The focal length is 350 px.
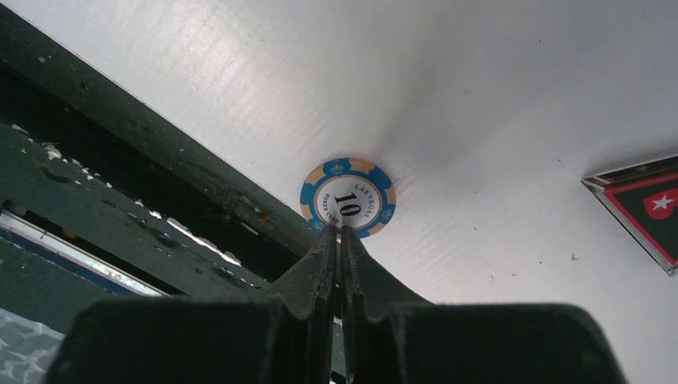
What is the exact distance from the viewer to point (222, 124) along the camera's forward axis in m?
0.13

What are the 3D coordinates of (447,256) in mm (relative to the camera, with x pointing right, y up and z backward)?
(50, -30, -163)

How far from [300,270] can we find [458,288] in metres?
0.11

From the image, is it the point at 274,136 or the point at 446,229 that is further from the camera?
the point at 446,229

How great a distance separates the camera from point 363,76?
0.12 m

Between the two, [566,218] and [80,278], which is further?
[80,278]

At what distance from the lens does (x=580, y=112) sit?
0.400ft

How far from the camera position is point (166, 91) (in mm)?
121

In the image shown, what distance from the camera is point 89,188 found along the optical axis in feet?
0.47

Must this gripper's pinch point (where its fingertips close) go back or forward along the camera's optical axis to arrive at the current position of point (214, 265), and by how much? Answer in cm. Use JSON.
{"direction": "forward", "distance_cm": 1.9}

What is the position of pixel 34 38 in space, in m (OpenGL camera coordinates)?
(-0.116, 0.058, -0.129)

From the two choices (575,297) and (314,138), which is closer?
(314,138)

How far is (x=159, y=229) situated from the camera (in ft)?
0.51

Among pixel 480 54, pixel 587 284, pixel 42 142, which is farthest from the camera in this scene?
pixel 587 284

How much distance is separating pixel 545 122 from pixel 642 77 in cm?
3.1

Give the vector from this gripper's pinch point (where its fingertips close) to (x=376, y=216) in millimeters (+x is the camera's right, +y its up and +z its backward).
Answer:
(16, 7, 3)

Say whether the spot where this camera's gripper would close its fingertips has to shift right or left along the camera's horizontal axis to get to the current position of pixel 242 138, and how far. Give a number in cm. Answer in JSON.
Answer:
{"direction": "left", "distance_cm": 3.6}

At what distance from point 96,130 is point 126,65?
46 millimetres

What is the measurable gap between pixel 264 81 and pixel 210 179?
0.06 meters

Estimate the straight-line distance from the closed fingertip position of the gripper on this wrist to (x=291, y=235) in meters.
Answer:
0.04

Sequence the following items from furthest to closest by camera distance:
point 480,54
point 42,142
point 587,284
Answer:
point 587,284 → point 42,142 → point 480,54

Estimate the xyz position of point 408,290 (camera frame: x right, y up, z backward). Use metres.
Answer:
(0.016, -0.023, -0.081)

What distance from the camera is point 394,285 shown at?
0.09 m

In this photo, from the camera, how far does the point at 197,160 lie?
0.511 ft

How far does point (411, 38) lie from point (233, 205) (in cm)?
10.8

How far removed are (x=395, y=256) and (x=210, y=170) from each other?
9.5cm

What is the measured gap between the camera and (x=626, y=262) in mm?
161
